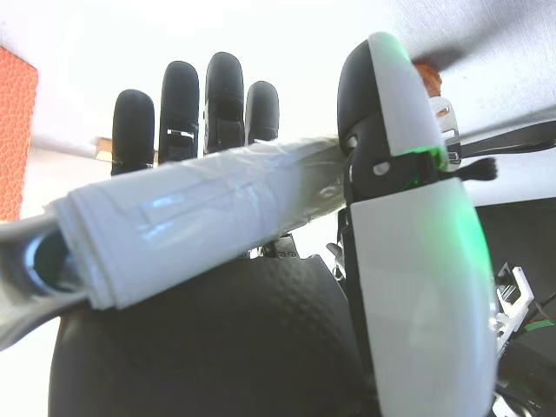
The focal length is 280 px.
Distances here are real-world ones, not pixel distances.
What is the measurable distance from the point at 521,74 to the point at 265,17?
0.175 metres

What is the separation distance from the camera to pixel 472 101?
210 mm

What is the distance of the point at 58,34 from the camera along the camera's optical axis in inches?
5.73

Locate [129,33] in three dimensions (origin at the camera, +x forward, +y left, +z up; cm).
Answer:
(14.9, 8.4, 10.7)

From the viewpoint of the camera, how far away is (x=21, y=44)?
15.1 cm

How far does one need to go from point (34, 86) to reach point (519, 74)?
1.068 feet

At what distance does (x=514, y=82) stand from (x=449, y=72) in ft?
0.172

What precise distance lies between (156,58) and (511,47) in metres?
0.216

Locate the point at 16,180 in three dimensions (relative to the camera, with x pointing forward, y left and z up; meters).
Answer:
(0.172, 0.172, 0.029)

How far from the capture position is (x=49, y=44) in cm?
15.3

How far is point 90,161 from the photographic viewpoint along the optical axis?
34.2 cm

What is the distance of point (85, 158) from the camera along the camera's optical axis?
33.7cm

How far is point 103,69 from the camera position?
177 mm

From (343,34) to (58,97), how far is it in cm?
21.7

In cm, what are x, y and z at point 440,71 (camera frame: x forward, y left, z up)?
(17.9, -10.8, 10.2)

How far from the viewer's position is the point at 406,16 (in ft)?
0.452

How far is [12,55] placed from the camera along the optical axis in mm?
157

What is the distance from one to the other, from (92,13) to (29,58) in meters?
0.068
